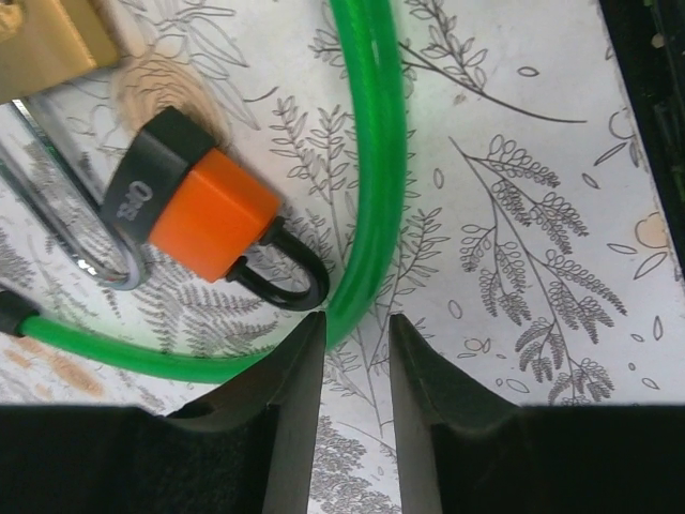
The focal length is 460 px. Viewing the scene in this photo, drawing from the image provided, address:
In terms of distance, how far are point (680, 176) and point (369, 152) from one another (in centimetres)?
7.0

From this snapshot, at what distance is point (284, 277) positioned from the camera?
0.168m

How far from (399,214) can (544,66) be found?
5.0 cm

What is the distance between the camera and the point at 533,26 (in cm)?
9.1

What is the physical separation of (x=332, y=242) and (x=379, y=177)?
3.8 cm

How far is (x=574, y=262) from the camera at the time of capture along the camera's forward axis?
120mm

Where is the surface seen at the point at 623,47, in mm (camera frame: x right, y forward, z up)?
(55, 88, 41)

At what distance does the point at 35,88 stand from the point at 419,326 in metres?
0.135

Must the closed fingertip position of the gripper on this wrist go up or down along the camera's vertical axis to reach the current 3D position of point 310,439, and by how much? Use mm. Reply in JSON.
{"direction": "down", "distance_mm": 22}

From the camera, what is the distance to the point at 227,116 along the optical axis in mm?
134

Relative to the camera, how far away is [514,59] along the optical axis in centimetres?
9.6

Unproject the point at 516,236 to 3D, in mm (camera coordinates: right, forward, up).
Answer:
(47, 122, 6)

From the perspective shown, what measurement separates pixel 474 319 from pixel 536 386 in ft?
0.115

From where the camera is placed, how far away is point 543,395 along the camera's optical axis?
6.14 inches

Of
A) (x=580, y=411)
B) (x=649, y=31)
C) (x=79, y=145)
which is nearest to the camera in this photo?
(x=580, y=411)

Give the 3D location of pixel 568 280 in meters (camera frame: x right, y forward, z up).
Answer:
(0.063, 0.124, -0.006)

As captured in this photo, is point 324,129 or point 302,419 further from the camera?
point 324,129

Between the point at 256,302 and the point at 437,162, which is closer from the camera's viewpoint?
the point at 437,162

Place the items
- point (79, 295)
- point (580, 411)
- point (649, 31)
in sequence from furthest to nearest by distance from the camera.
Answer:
point (79, 295)
point (649, 31)
point (580, 411)

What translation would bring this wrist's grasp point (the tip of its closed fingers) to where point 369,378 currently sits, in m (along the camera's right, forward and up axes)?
(0.006, 0.038, -0.029)

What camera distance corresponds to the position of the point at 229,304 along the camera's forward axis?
0.628 ft

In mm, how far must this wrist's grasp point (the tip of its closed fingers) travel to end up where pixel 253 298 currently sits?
52

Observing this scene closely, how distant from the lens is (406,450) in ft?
0.299

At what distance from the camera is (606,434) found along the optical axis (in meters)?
0.031

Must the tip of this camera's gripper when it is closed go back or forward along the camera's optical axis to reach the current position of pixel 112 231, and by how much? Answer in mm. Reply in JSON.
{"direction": "forward", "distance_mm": 36}

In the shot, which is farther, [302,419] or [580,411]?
[302,419]

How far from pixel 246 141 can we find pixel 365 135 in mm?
42
